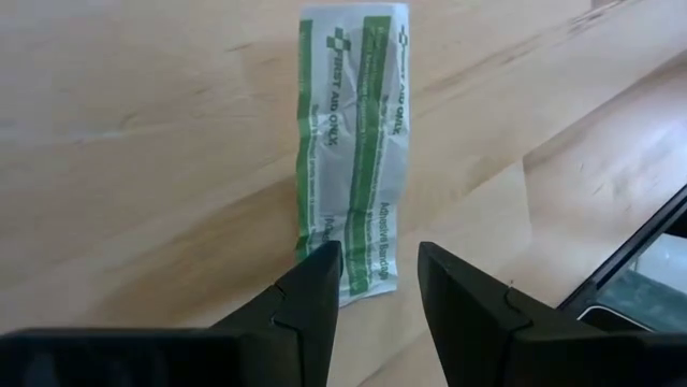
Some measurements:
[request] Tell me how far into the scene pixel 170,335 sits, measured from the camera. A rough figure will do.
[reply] 3 centimetres
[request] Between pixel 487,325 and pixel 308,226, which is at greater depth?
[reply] pixel 308,226
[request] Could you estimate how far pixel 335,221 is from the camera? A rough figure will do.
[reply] 10 centimetres
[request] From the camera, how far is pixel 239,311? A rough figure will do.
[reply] 6 centimetres
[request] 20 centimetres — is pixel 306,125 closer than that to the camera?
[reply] yes
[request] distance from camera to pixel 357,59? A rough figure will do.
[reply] 8 centimetres
